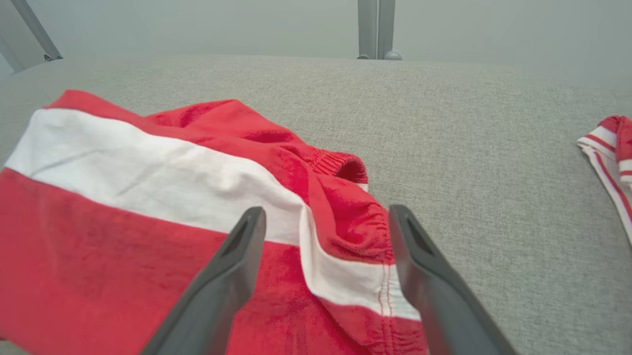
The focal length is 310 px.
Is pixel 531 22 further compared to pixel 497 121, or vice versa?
pixel 531 22

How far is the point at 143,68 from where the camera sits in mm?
430

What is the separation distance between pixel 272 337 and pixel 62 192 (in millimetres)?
124

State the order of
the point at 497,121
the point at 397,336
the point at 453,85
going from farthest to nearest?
the point at 453,85
the point at 497,121
the point at 397,336

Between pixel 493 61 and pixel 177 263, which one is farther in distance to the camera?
pixel 493 61

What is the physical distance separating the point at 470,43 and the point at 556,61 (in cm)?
16.1

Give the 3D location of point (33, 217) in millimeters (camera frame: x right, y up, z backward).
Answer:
(-149, -21, -158)

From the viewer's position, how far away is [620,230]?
17.5cm

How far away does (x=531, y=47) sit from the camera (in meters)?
0.595

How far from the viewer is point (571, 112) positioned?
0.262 meters

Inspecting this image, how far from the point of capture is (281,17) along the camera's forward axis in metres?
0.704

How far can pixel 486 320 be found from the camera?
2.57 inches

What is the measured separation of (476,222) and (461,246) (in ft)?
0.069

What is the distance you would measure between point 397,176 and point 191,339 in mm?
181

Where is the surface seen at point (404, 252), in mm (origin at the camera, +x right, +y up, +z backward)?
(26, -22, -89)

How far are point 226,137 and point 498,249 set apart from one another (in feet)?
0.533

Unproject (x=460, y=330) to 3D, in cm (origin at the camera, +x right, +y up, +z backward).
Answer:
(3.1, -3.3, -6.5)

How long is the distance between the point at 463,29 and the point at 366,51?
19.7cm

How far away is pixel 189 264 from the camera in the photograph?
0.467 ft

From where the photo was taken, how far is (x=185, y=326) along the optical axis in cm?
6.4

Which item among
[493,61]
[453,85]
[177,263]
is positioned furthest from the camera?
[493,61]

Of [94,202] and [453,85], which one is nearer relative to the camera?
[94,202]

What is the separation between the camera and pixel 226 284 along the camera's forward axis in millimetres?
77
